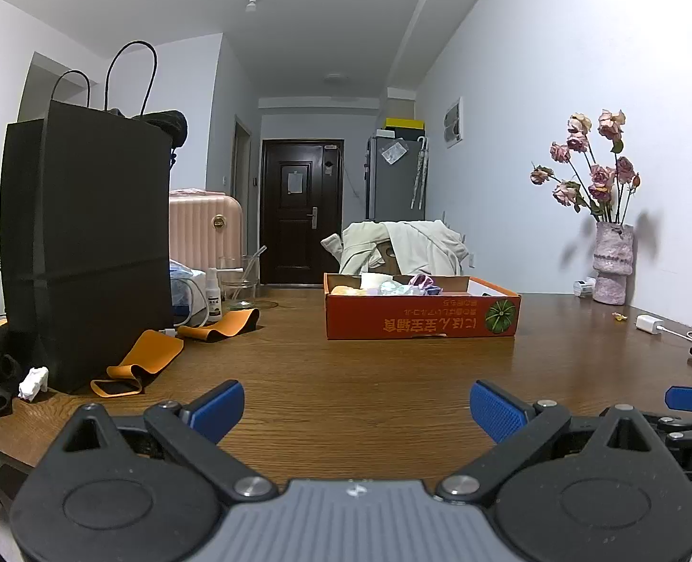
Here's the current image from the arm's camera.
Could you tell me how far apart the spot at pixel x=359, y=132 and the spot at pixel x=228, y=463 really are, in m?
5.25 meters
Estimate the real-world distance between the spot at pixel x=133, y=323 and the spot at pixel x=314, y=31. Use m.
3.23 meters
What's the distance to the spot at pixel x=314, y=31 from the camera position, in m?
2.66 meters
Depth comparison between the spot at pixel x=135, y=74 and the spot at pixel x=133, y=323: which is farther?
the spot at pixel x=135, y=74
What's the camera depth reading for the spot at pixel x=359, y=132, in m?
4.83 meters
